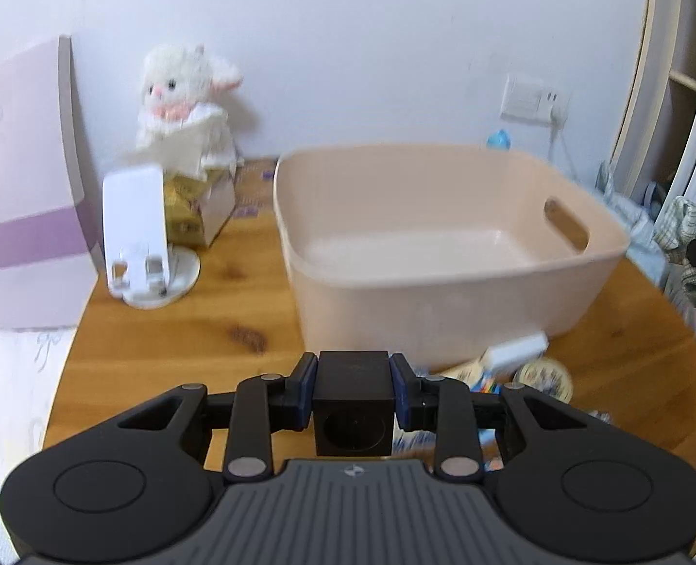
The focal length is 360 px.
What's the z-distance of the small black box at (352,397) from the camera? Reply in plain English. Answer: Relative to the camera, the small black box at (352,397) sits at a depth of 4.6 inches.
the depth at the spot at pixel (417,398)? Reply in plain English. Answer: From the lens, the spot at pixel (417,398) is about 4.0 inches away.
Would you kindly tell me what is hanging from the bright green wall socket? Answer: The wall socket is actually white rather than bright green, and a pale cable hangs from it.
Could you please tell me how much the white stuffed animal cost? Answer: Sorry, the photo can't show its price.
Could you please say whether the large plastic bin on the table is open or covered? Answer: The large bin is open at the top, with no lid on it.
